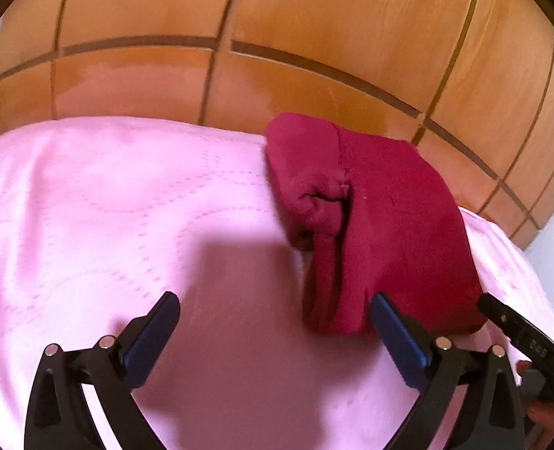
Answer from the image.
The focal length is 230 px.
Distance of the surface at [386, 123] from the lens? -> I'd estimate 36.7 cm.
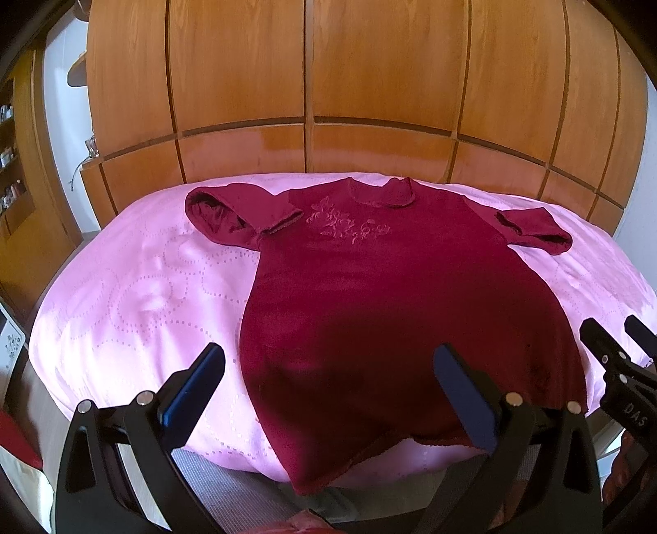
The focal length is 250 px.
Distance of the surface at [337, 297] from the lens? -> I'd estimate 30.7 cm.
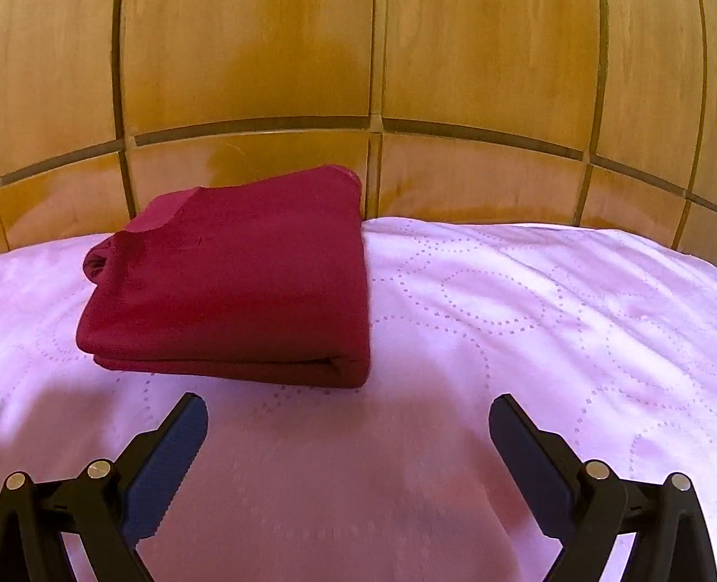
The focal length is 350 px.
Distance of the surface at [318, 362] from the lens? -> I'd estimate 18.4 cm.
